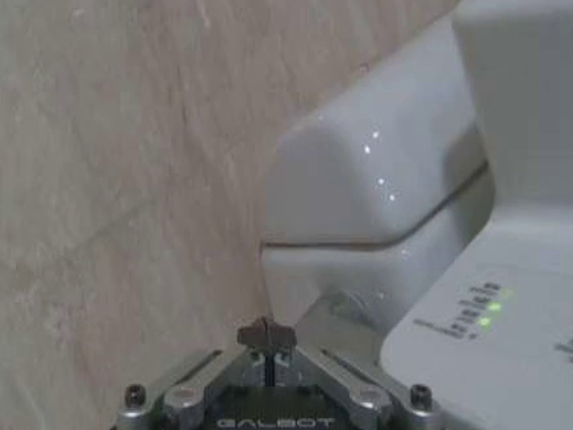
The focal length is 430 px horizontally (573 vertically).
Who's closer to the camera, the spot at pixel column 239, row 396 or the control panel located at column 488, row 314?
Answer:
The spot at pixel column 239, row 396
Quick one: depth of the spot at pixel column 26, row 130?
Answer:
26.7cm
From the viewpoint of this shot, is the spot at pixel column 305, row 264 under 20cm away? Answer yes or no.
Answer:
No
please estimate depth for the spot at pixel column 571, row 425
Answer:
13.2cm
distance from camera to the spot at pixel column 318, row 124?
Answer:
26.8cm
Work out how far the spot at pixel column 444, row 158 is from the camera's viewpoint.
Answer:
26.1cm
